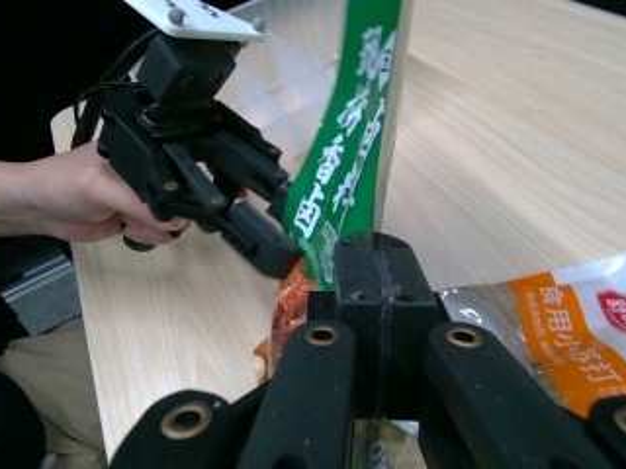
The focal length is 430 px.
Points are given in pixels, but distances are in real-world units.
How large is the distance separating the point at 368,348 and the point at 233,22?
0.710 feet

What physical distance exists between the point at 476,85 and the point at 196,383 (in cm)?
37.2

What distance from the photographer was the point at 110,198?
0.853 ft

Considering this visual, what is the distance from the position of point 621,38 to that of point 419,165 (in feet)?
0.894

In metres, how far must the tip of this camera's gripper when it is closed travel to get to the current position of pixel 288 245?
0.097

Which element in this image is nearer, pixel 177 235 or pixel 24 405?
pixel 177 235

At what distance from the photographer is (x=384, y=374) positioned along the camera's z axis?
7.8cm

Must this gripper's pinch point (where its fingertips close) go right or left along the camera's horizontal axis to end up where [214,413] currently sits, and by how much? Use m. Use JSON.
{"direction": "left", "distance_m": 0.026}

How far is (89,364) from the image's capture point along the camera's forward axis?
1.304 feet

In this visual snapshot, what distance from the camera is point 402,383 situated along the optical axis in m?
0.078

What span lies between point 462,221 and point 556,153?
106mm

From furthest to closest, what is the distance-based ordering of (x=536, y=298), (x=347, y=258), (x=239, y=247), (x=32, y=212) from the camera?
1. (x=32, y=212)
2. (x=536, y=298)
3. (x=239, y=247)
4. (x=347, y=258)

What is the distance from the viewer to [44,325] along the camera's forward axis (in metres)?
1.205

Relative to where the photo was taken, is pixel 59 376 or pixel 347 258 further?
pixel 59 376

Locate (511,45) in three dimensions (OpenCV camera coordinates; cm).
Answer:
(21.6, -20.5, 45.2)

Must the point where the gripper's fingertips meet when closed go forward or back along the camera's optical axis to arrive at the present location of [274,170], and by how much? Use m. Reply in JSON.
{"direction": "forward", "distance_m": 0.139}

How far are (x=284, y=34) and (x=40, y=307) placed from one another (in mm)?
1180

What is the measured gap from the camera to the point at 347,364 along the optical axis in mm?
63

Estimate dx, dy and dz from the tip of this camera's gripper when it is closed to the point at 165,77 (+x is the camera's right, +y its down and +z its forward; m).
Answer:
(-0.087, -0.087, 0.106)

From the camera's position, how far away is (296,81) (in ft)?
1.469

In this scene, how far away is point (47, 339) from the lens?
1.403 feet

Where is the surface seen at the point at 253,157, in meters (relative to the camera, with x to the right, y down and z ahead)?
(-0.035, -0.046, 0.254)

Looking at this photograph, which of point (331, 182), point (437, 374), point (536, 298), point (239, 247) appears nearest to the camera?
point (437, 374)

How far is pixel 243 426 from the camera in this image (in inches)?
2.40

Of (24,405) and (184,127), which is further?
(24,405)

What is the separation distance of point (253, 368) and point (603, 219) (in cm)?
26.0

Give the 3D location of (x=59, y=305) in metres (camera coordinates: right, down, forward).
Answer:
(-0.729, 0.206, 1.243)
